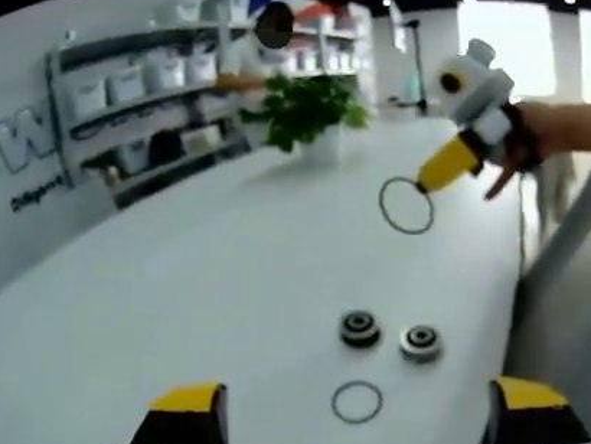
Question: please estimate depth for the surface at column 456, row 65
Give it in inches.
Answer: 9.6 in

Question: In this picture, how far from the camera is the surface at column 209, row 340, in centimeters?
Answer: 34.1 cm

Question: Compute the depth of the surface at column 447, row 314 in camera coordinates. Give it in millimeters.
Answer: 296 mm

